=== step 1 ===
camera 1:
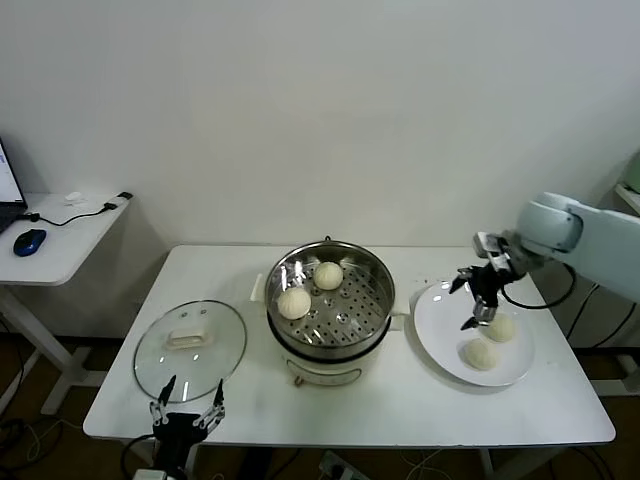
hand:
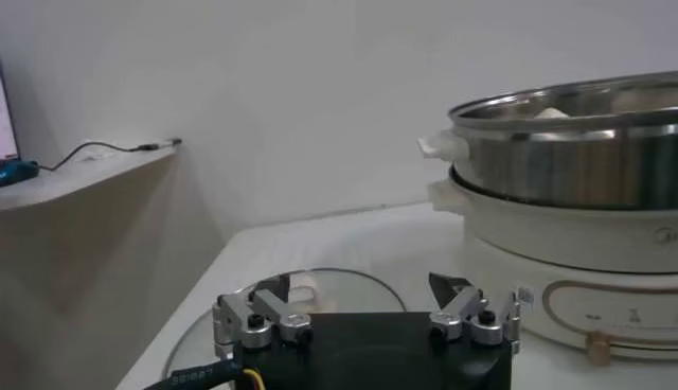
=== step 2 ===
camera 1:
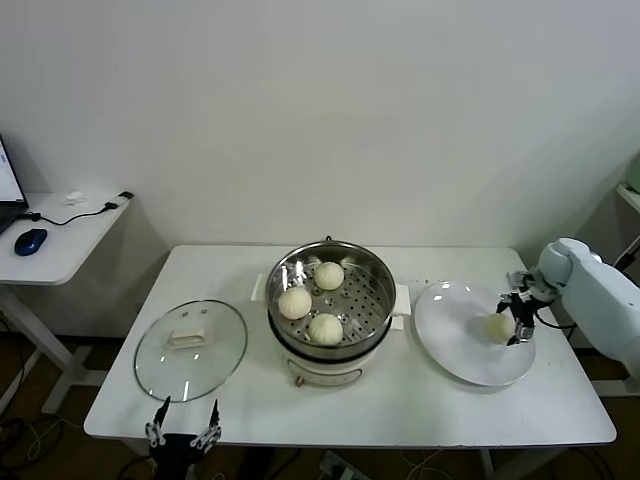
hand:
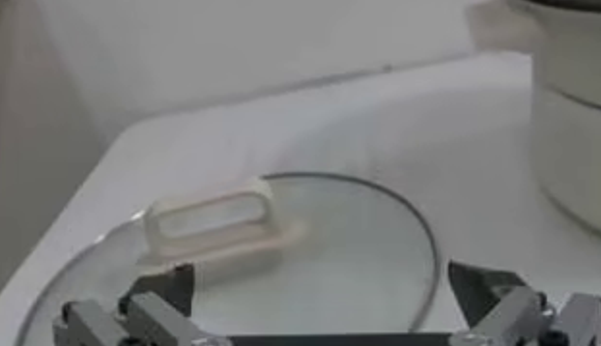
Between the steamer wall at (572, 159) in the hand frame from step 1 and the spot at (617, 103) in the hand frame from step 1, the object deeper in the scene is the spot at (617, 103) in the hand frame from step 1.
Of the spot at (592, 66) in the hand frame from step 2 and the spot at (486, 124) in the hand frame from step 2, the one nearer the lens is the spot at (592, 66) in the hand frame from step 2.
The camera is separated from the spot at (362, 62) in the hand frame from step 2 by seventy-seven centimetres.
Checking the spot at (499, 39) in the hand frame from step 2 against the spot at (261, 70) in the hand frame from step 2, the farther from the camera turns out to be the spot at (261, 70) in the hand frame from step 2.
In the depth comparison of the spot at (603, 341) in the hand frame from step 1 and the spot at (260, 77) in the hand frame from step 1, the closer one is the spot at (603, 341) in the hand frame from step 1.
